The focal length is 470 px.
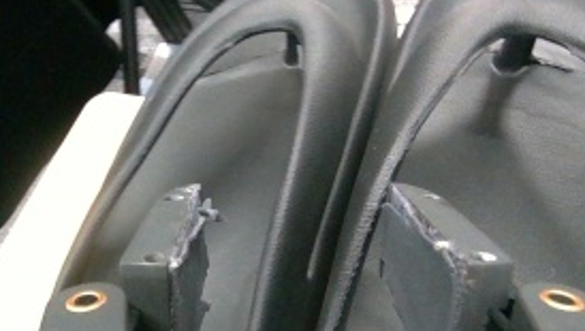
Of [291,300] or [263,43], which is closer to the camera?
[291,300]

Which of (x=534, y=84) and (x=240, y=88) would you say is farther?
(x=240, y=88)

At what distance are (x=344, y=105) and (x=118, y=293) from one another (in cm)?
11.5

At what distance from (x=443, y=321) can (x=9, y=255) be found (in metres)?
0.49

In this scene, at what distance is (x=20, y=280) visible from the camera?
0.43m

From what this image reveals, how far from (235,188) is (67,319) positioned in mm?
120

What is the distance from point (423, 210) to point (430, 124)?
0.298 ft

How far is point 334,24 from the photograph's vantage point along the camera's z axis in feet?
0.57

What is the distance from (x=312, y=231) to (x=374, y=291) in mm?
27

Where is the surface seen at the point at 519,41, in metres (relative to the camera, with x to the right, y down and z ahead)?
(0.080, -0.044, 0.174)

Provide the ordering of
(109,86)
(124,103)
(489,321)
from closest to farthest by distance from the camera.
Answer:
(489,321) → (124,103) → (109,86)

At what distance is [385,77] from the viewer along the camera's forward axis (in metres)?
0.18

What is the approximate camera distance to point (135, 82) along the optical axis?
1.36m

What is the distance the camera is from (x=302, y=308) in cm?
14.4

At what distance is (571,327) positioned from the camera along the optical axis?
6.4 cm

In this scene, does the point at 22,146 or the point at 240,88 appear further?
the point at 22,146

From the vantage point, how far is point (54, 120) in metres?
1.21

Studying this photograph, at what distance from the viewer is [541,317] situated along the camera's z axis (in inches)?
2.60

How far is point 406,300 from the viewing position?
3.56 inches

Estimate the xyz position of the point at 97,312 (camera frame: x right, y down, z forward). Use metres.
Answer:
(-0.028, 0.021, 0.064)

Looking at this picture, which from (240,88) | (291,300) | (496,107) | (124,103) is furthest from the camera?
(124,103)

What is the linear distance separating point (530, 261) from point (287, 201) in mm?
76

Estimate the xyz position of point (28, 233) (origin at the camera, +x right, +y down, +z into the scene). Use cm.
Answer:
(-27.4, 7.0, 45.7)
